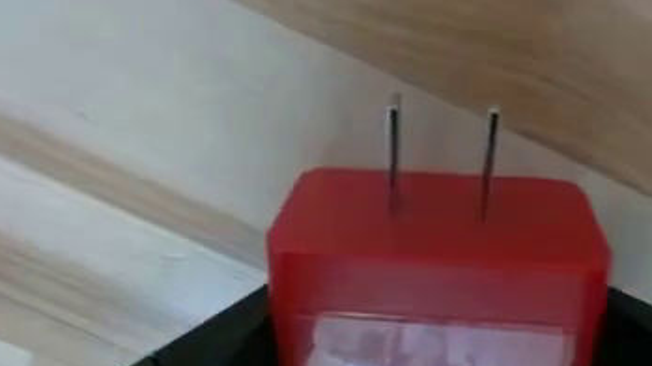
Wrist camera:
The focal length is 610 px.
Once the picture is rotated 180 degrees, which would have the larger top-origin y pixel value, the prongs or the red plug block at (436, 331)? The prongs
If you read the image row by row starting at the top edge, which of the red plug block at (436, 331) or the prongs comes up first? The prongs
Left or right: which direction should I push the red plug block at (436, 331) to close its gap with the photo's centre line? Left
